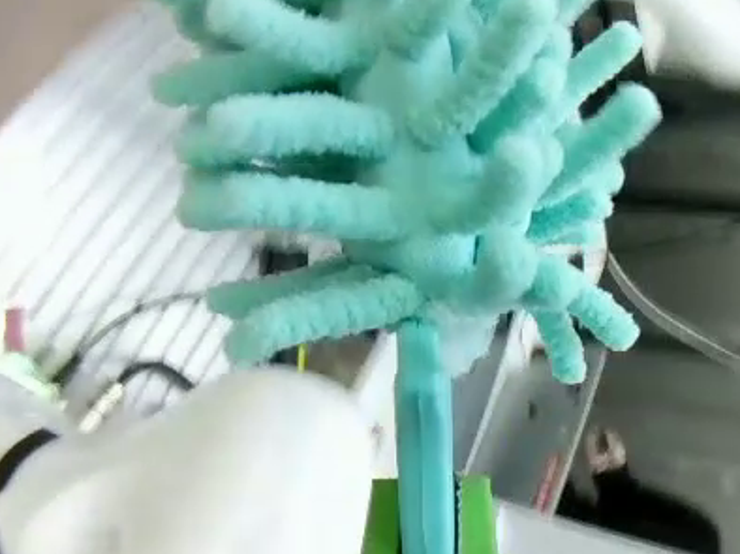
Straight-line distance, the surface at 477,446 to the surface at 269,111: 971 mm.
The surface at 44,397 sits 487 mm from the camera.
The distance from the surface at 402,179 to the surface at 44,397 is 462 mm.
